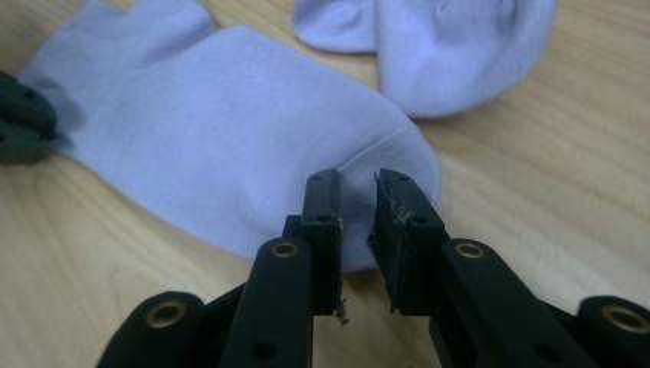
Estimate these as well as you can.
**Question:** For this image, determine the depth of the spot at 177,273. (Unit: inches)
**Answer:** Estimated at 4.5 in.

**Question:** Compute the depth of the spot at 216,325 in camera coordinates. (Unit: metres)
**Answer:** The depth is 0.062 m.

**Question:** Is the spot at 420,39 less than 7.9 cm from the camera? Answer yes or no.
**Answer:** no

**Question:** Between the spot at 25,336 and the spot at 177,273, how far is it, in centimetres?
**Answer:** About 5.4 cm apart.

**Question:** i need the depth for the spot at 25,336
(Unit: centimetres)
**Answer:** 11.2 cm, roughly.

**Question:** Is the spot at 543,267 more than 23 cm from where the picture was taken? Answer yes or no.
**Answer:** no

